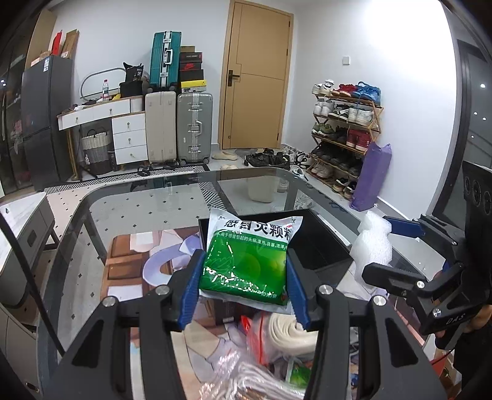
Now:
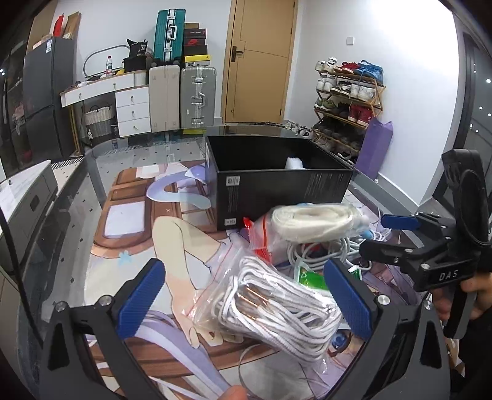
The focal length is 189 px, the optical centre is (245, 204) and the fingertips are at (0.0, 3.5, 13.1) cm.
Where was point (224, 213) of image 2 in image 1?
[222, 313]
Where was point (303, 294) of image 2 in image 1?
[292, 396]
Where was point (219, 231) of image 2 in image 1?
[218, 325]
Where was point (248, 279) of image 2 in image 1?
[246, 383]
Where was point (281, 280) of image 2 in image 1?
[274, 386]
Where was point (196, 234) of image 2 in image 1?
[195, 328]
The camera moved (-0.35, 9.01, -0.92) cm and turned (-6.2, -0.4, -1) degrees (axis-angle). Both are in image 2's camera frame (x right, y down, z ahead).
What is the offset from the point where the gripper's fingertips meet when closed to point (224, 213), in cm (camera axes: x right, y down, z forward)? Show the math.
Same point in image 1: (222, 313)
Lens distortion: too large to triangulate
Estimated depth: about 19.8 cm
Right of the camera = (x - centre x) * depth / focal length = (224 - 245) * 19.8 / 189 = -2.2 cm
Down from the camera = (y - centre y) * depth / focal length = (213 - 204) * 19.8 / 189 = 0.9 cm
Offset = (right, down, depth) - fingertips = (-2.2, 0.9, 19.8) - (0.0, 3.5, 13.1) = (-2.2, -2.6, 6.7) cm
Would the fingertips close on that exact spot? no
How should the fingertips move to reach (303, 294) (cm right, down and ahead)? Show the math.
Same point in image 1: (292, 396)
Lens distortion: too large to triangulate
Estimated depth: about 12.0 cm
Right of the camera: about 4.2 cm
Down from the camera: about 6.4 cm
Offset = (right, down, depth) - fingertips = (4.2, 6.4, 12.0) - (0.0, 3.5, 13.1) = (4.2, 2.9, -1.1) cm
Would the fingertips close on that exact spot? no
